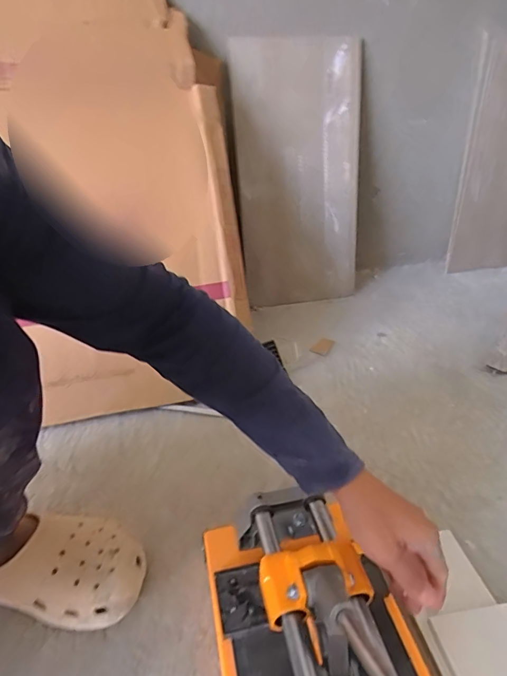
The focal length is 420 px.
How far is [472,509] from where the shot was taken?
604 millimetres

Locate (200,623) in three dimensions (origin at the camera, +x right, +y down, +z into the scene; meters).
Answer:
(-0.060, 0.324, 0.475)

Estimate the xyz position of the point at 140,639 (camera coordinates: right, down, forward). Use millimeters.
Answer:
(-125, 334, 463)

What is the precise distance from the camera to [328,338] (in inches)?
39.43

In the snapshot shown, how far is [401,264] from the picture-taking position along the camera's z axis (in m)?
1.283

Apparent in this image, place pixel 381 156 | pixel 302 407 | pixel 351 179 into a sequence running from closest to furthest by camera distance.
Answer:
pixel 302 407 → pixel 351 179 → pixel 381 156

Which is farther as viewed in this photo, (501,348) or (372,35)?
(372,35)

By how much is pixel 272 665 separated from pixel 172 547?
7.63 inches

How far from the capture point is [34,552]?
0.478 m

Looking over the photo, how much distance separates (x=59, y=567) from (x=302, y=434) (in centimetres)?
32.4

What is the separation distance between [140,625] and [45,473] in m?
0.294

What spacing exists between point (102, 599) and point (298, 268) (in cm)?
82.6

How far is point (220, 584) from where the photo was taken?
0.474m

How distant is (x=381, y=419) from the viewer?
742mm

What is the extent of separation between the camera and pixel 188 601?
1.623ft

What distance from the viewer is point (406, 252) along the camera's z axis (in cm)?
129.1

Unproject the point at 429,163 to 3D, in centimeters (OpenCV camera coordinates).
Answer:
(47.2, -46.8, 112.5)

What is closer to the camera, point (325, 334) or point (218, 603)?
point (218, 603)

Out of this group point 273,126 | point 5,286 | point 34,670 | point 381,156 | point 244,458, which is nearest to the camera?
point 5,286

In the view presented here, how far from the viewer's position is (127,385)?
0.746 meters

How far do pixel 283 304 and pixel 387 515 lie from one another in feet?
2.564

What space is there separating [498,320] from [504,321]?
0.061ft

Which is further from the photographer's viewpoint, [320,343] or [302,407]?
[320,343]
